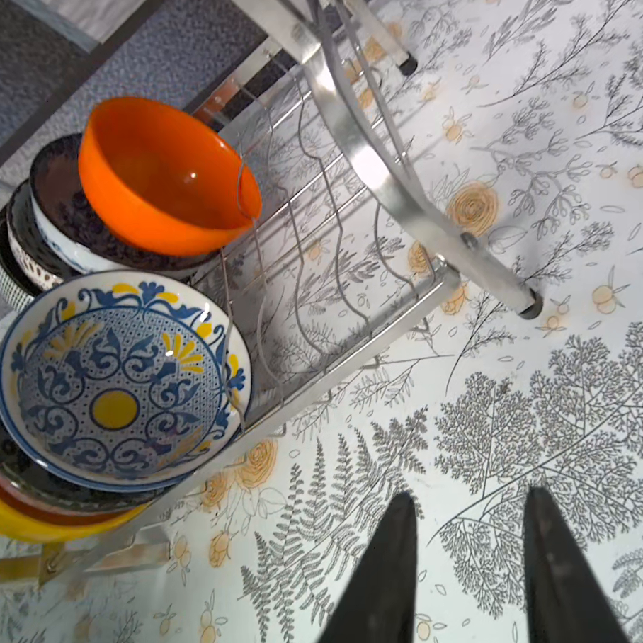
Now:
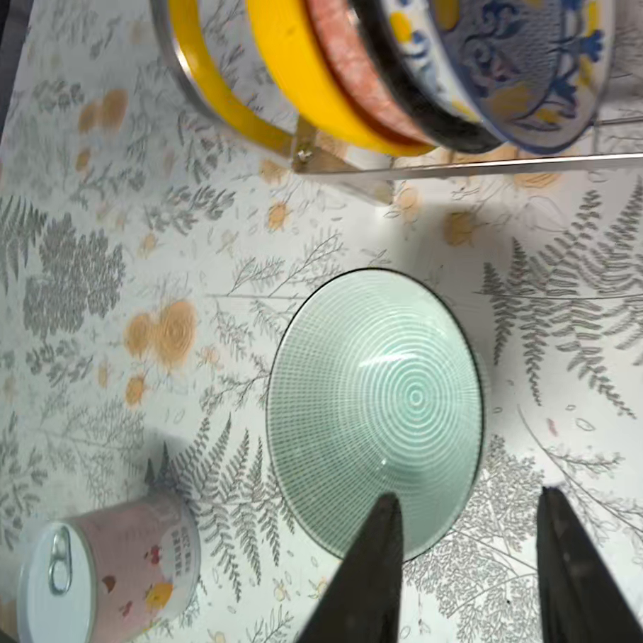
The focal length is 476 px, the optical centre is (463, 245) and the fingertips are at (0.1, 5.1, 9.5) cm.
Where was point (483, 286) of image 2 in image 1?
[243, 589]
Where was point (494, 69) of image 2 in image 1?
[179, 427]
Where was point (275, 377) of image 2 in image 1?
out of view
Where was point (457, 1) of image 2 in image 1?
[135, 402]
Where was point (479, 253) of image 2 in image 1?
[236, 561]
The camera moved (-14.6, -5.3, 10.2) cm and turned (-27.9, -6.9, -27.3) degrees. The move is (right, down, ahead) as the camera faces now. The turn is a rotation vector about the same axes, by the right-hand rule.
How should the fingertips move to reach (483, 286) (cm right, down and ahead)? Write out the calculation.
Match in image 1: (243, 589)
Lens distortion: small
With the camera's turn undone = (243, 589) rotated by (27.9, 6.9, 27.3) degrees = (275, 215)
Disparity in x = 275 - 483 = -208 px
Pixels from centre = 275 - 463 = -188 px
Depth = (focal length * move right - pixels from centre * move ahead) / disparity = (476 * (-14.6) - (-188) * 10.2) / (-208) = (-6949.6 - (-1917.6)) / (-208) = -5032 / (-208) = 24.2 cm
Right of the camera: about 1.0 cm
Down from the camera: about 1.9 cm
From the fingertips = (right, down, depth) - fingertips = (1.0, 1.9, 24.2) - (0.1, 5.1, 9.5) = (0.9, -3.2, 14.7) cm
Between the fingers? no
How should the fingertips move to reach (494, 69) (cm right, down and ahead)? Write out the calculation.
Match in image 1: (179, 427)
Lens distortion: small
With the camera's turn undone = (179, 427) rotated by (27.9, 6.9, 27.3) degrees = (256, 64)
Disparity in x = 256 - 494 = -238 px
Pixels from centre = 256 - 463 = -207 px
Depth = (focal length * move right - pixels from centre * move ahead) / disparity = (476 * (-14.6) - (-207) * 10.2) / (-238) = (-6949.6 - (-2111.4)) / (-238) = -4838.2 / (-238) = 20.3 cm
Right of the camera: about 1.3 cm
Down from the camera: about -7.0 cm
From the fingertips = (right, down, depth) - fingertips = (1.3, -7.0, 20.3) - (0.1, 5.1, 9.5) = (1.2, -12.1, 10.8) cm
Between the fingers? no
